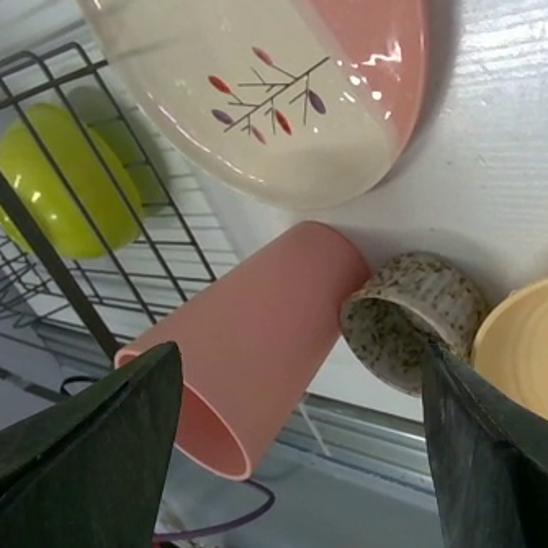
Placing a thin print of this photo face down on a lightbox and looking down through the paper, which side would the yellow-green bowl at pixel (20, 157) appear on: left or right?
Right
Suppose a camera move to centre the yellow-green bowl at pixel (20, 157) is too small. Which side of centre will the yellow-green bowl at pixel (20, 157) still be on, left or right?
Left
